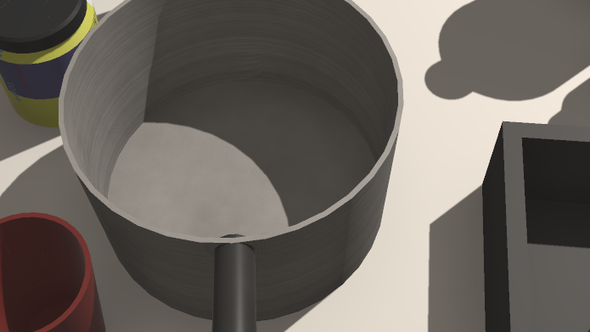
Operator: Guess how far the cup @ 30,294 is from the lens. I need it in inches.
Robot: 20.7
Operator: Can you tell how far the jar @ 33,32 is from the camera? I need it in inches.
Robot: 21.5
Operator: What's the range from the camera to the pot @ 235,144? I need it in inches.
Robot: 24.0
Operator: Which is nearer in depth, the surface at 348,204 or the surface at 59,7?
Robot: surface at 348,204
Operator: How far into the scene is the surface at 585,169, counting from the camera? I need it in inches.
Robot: 21.5
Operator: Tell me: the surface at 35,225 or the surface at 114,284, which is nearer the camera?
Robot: surface at 35,225
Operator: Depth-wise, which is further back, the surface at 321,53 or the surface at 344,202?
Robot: surface at 321,53
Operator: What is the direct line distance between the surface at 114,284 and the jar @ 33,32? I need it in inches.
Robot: 6.7
